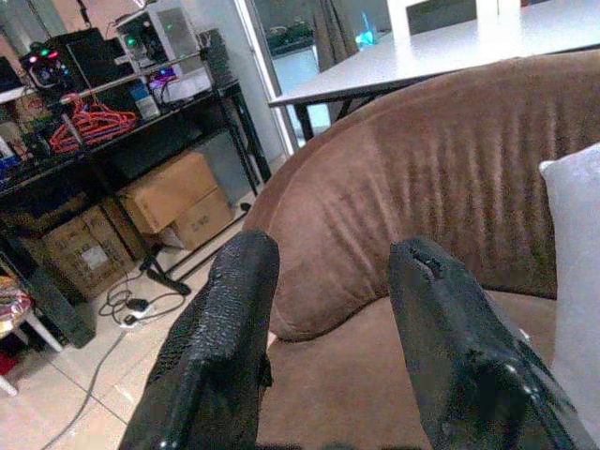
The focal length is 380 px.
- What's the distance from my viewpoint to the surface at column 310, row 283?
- It's about 69.7 cm away.
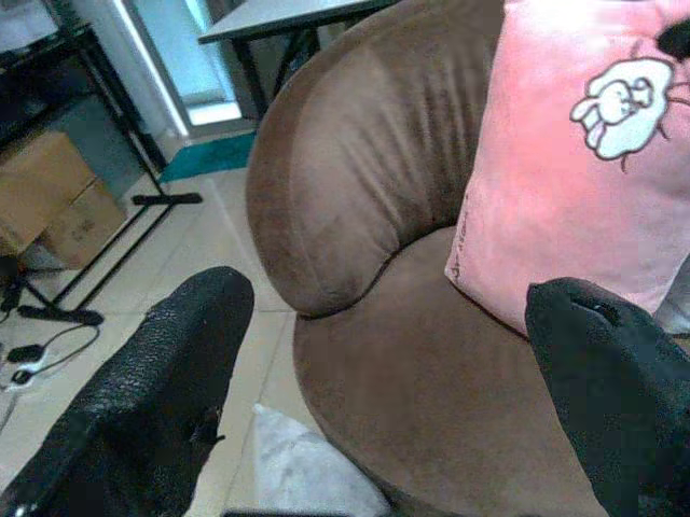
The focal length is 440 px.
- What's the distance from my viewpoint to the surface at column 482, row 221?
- It's about 51.8 cm away.
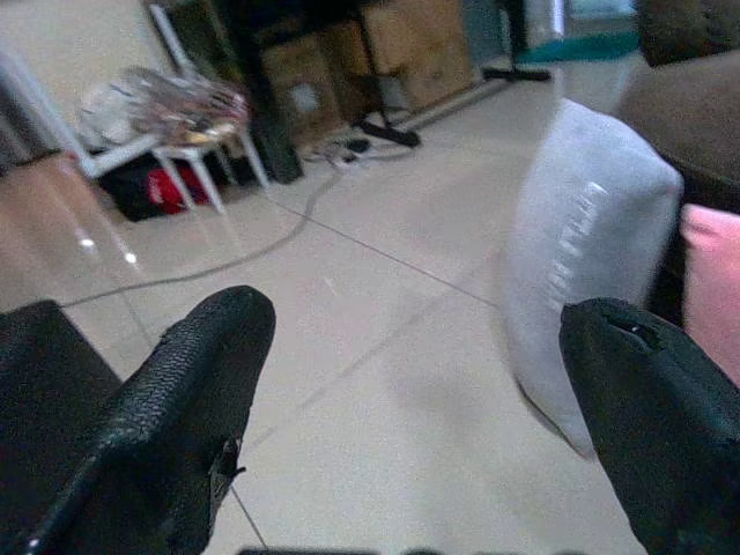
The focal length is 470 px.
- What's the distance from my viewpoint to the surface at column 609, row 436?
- It's about 8.4 cm away.
